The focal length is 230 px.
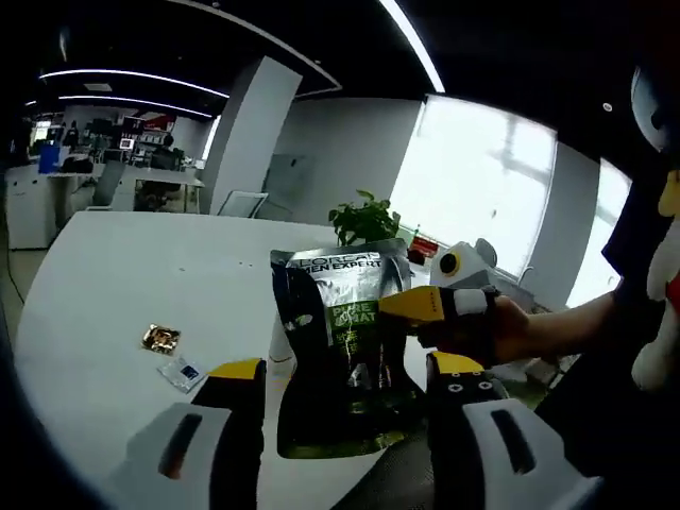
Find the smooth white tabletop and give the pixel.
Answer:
(126, 277)

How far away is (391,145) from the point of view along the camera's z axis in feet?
8.572

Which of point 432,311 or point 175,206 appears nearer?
point 432,311

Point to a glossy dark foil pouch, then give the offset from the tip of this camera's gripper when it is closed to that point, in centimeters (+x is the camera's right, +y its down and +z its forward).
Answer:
(342, 351), offset (0.1, 0.9, 0.4)

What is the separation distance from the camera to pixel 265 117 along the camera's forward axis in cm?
249.9

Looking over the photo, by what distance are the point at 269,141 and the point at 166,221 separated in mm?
2508

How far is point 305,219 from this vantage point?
338.7 cm

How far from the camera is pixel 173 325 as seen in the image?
31.4 centimetres

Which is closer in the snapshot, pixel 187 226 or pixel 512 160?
pixel 187 226

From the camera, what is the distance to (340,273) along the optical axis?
0.158 metres

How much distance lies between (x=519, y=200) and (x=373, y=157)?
1.892m

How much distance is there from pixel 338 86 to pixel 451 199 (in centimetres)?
249.3

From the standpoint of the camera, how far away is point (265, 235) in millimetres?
1016

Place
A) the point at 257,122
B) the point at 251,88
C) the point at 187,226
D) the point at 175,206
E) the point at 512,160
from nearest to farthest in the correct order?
the point at 187,226 < the point at 512,160 < the point at 251,88 < the point at 257,122 < the point at 175,206

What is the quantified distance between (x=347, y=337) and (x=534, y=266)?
2.522 m

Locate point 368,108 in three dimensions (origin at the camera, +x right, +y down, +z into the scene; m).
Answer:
(0.337, -2.114, 2.762)

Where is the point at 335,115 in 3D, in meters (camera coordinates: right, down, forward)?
(-0.153, -2.193, 3.056)

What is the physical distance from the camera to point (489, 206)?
204.8cm

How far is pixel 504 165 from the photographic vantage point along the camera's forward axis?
189.3 centimetres
